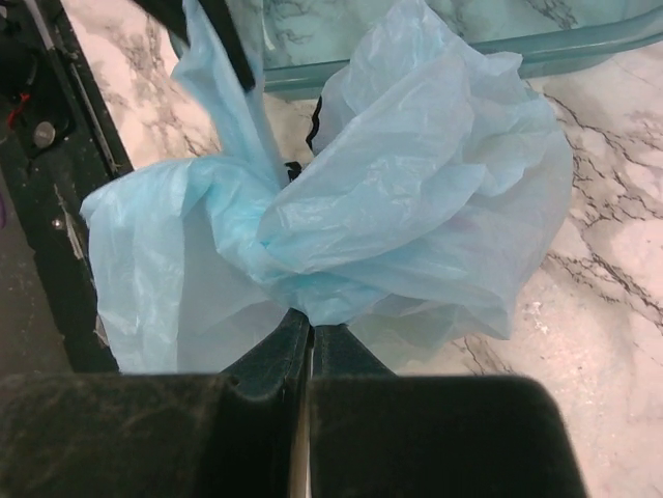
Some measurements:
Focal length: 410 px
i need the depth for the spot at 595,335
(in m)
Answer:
0.275 m
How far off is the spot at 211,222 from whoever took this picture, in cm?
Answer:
12.6 cm
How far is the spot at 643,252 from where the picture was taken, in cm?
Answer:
27.0 cm
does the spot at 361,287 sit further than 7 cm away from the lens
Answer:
yes
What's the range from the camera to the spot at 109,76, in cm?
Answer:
42.8 cm
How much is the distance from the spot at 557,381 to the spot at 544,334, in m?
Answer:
0.033 m
